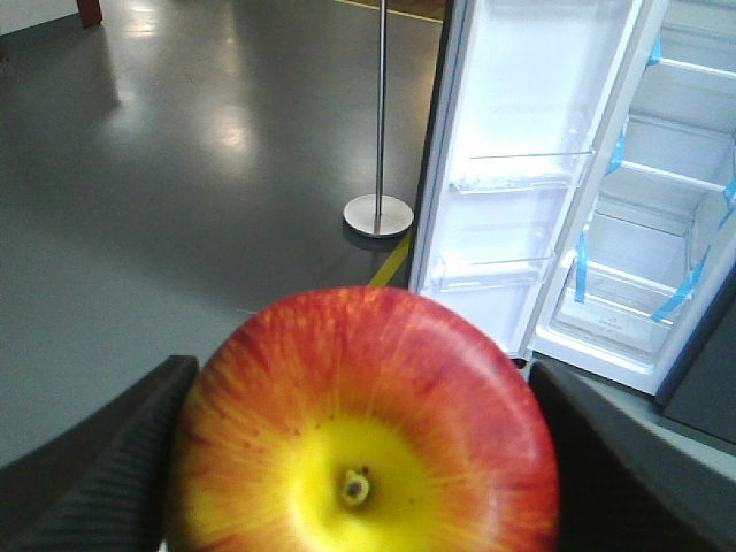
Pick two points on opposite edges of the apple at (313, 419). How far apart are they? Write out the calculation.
Actual span ≈ 6.0 cm
Edge pixels: (181, 419), (543, 419)
Span in the image = 543 − 181 = 362 px
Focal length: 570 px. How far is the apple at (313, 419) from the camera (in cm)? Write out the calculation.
Depth = focal length × actual span ÷ span in the image = 570 × 6.0 ÷ 362 = 9.4 cm
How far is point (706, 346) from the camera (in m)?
1.352
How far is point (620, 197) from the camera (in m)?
1.777
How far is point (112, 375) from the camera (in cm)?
157.1
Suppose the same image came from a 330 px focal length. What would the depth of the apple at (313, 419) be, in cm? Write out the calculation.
Depth = focal length × actual span ÷ span in the image = 330 × 6.0 ÷ 362 = 5.5 cm
